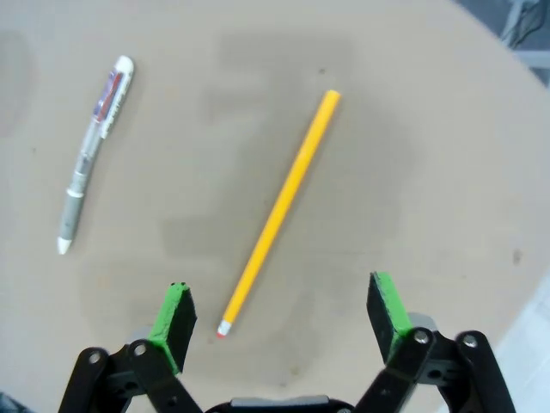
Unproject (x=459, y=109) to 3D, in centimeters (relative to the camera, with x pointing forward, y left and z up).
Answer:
(17.9, -12.5, 7.1)

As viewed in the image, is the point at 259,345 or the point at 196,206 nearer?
the point at 196,206

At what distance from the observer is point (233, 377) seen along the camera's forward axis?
249mm

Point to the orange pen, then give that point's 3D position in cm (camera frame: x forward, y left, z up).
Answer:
(280, 215), at (19.3, -0.3, -0.1)

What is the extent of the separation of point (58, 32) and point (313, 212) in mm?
210

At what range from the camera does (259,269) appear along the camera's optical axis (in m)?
0.208

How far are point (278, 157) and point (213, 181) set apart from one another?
42 millimetres

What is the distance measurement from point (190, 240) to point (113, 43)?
0.136m

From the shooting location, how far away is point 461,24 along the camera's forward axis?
0.519 ft

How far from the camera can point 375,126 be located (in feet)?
0.594

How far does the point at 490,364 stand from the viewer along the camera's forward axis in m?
0.072

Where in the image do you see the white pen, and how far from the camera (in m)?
[94,155], 0.171 m

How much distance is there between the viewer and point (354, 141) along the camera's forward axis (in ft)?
0.602

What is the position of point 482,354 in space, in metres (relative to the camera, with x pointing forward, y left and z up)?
(0.076, -0.066, -0.045)

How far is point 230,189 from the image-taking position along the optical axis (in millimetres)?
189

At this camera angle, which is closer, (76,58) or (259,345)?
(76,58)

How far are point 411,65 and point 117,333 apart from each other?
29.5 cm

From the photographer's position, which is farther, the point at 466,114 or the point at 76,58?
the point at 466,114

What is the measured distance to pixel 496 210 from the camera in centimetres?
20.8
